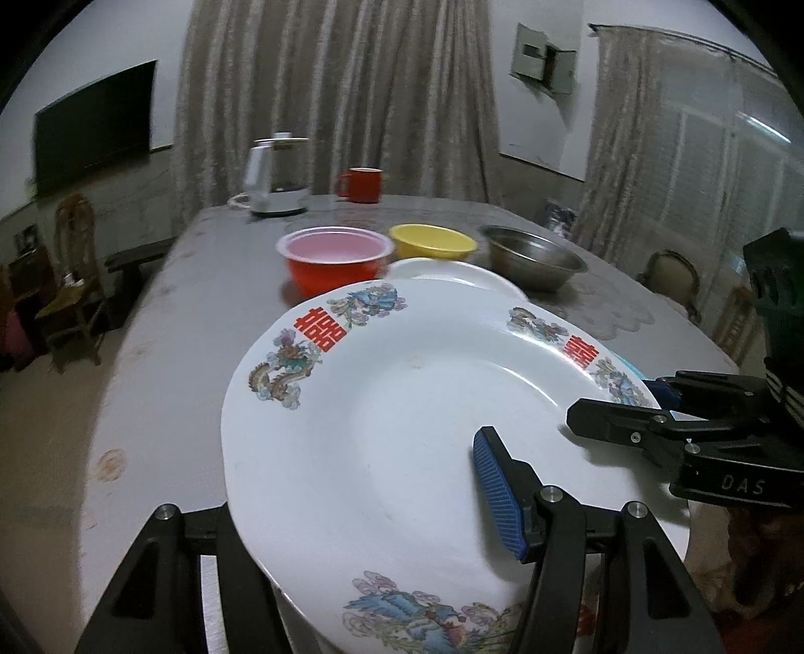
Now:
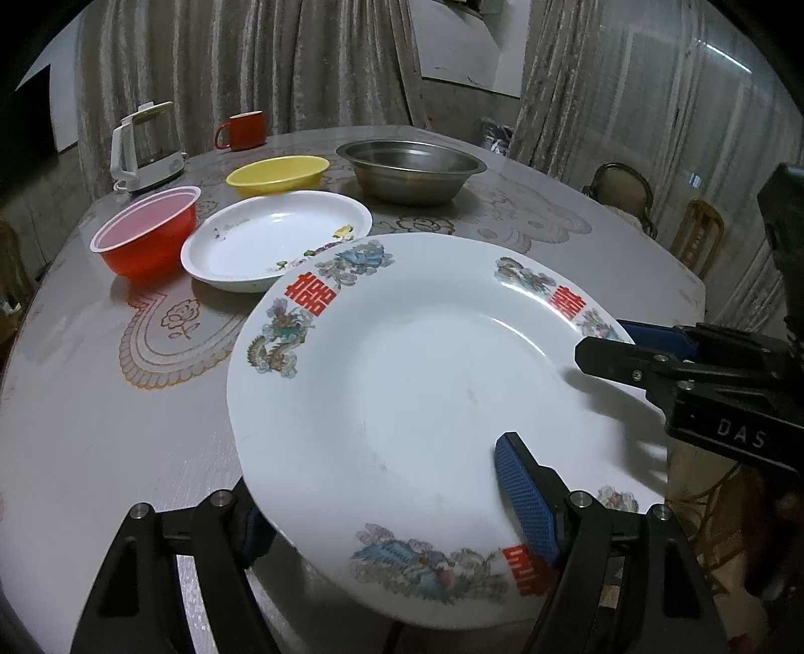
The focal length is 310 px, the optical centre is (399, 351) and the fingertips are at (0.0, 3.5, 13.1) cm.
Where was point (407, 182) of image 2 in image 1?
[528, 269]
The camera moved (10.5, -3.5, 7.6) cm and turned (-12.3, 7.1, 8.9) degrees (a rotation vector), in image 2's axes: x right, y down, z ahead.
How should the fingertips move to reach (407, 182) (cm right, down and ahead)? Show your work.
Match in image 1: (528, 269)
Lens distortion: too large to triangulate
Depth by eye ~ 27.3 cm
Right of the camera ~ 0.8 cm
Down from the camera ~ -16.7 cm
From the fingertips = (right, down, depth) - fingertips = (0.8, -16.7, 27.3) - (0.0, 3.5, 13.1) = (0.8, -20.2, 14.2) cm
Is that point where the fingertips would close? no
